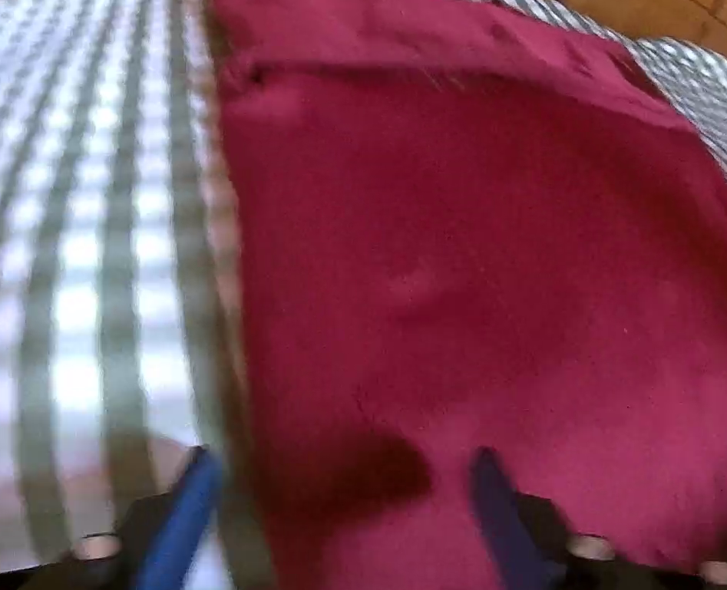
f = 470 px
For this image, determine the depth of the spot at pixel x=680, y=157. 31.7 centimetres
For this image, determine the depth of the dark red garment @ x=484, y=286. 17.7 centimetres
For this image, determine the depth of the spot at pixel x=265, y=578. 11.0 centimetres
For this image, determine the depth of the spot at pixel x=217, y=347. 14.8 centimetres
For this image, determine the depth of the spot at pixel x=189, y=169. 20.6 centimetres
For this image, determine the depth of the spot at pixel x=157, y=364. 13.9 centimetres
